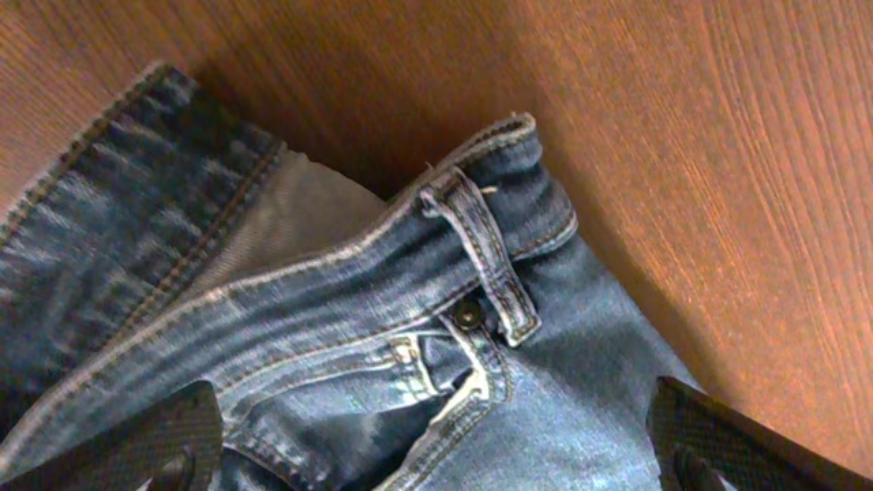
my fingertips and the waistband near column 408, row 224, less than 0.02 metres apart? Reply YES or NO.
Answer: NO
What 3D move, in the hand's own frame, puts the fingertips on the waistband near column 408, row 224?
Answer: left by 0.007 metres, up by 0.023 metres, forward by 0.043 metres
